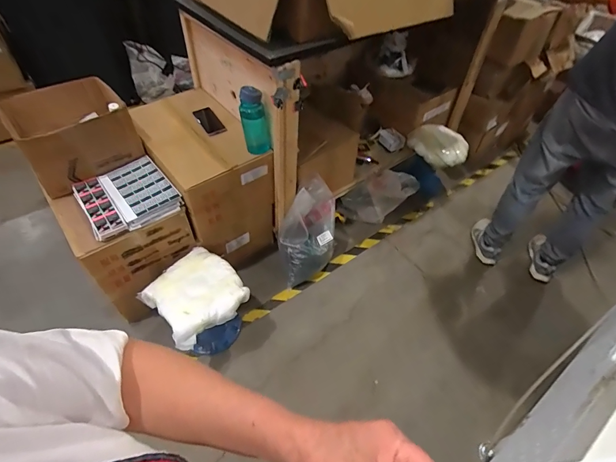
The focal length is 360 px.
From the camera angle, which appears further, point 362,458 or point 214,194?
point 214,194

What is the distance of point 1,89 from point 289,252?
172.2 cm

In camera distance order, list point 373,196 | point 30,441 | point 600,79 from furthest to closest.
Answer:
point 373,196
point 600,79
point 30,441

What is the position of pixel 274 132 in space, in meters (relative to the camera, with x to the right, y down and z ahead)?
(-0.115, -0.338, 1.222)

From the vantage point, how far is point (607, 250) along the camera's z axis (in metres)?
1.879

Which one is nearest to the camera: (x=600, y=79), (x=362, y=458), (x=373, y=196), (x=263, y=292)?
(x=362, y=458)

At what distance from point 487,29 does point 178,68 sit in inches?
75.54

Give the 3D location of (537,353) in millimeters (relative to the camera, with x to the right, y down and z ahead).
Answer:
(911, 485, 1407)

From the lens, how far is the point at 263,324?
1.430 m

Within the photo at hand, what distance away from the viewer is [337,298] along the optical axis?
150.3cm

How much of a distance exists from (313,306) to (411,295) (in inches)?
16.81

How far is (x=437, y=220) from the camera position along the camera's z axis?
187.8 centimetres

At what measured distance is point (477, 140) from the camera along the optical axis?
2221mm

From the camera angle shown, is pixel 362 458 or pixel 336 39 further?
pixel 336 39

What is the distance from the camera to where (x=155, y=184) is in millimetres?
1216

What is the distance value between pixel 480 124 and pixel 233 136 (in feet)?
5.153

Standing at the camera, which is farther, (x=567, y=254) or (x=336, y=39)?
(x=567, y=254)

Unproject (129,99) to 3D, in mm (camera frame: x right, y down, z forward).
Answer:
(-1224, -898, 2430)

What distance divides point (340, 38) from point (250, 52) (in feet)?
0.933

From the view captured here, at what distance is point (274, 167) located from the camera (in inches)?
52.76

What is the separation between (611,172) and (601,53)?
0.430 metres

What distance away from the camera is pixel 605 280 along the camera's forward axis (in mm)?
1779

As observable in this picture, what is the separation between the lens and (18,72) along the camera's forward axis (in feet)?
5.987
